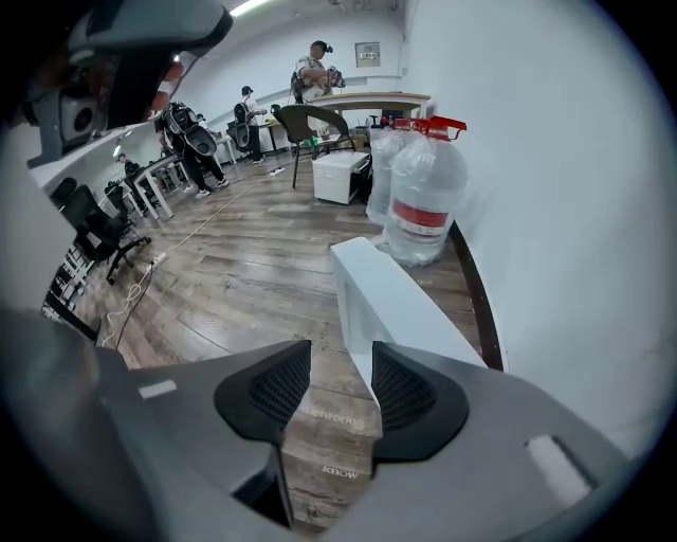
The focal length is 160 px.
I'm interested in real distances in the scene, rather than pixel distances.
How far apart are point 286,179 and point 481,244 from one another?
1726mm

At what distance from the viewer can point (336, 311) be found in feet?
1.66

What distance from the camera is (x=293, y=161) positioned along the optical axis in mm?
2124

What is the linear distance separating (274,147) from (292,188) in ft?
9.43

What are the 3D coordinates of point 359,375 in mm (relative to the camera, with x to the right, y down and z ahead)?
(47, 292, 372)

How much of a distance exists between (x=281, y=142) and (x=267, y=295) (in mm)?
3879

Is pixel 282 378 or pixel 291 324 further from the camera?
pixel 291 324

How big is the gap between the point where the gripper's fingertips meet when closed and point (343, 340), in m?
0.37

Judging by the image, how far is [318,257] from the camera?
0.68 m

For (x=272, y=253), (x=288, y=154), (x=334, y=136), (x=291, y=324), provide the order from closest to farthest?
1. (x=291, y=324)
2. (x=272, y=253)
3. (x=334, y=136)
4. (x=288, y=154)

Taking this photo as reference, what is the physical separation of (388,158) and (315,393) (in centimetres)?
83.9

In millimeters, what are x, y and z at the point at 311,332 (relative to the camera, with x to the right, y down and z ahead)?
(-91, 208, 462)

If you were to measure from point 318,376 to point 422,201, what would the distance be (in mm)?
587

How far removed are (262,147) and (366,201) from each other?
3.75 m

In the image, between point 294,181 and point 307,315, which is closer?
point 307,315

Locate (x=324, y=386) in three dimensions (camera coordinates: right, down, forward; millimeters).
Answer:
(-45, 319, 356)

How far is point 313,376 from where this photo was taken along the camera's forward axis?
1.234 ft

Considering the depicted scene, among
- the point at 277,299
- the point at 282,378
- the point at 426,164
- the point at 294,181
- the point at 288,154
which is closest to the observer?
the point at 282,378

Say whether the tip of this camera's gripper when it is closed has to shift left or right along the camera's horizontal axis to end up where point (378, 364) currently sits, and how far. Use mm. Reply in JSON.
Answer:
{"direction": "right", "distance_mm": 29}

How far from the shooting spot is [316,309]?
516 millimetres

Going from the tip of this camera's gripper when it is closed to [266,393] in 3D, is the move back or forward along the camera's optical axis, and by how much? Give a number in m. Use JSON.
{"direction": "back", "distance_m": 0.052}

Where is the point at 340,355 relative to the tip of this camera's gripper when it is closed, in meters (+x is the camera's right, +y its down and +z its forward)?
(0.004, 0.200, 0.307)

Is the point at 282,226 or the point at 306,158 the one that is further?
the point at 306,158

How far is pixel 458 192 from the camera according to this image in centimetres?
40.2

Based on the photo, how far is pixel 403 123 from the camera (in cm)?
50.0

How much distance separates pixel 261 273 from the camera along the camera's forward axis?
0.64 meters

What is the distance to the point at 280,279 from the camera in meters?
0.61
